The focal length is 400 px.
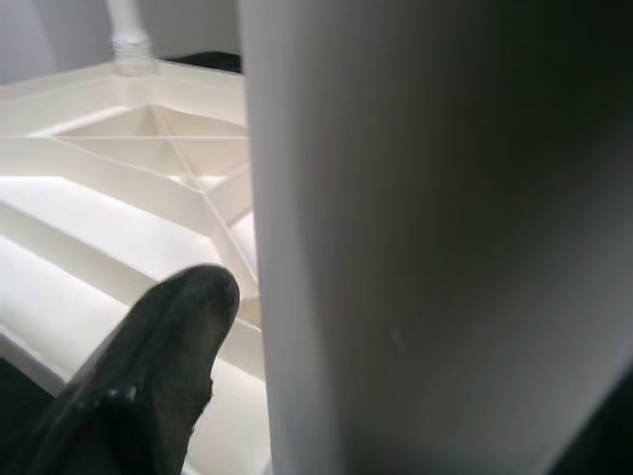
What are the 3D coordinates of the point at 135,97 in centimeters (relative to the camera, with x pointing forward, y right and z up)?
(37.1, -16.9, 12.6)

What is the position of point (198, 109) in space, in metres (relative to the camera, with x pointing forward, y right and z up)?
(0.363, -0.108, 0.112)

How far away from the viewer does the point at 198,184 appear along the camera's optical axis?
270mm

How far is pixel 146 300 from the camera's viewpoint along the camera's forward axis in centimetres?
6.9

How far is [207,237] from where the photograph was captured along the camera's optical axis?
225 millimetres

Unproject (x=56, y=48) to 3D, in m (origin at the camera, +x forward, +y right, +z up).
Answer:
(0.434, -0.283, 0.200)

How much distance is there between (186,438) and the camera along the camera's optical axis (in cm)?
7.3

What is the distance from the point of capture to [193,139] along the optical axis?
28.3cm

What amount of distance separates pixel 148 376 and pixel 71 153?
0.236 m

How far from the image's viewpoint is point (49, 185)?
25.2cm

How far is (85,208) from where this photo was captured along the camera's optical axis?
0.232 metres

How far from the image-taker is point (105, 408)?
0.054m

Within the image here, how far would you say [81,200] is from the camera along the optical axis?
0.238 meters

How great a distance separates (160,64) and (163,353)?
42.8cm

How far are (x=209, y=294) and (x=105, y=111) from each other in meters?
0.325

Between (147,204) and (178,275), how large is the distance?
0.176 m
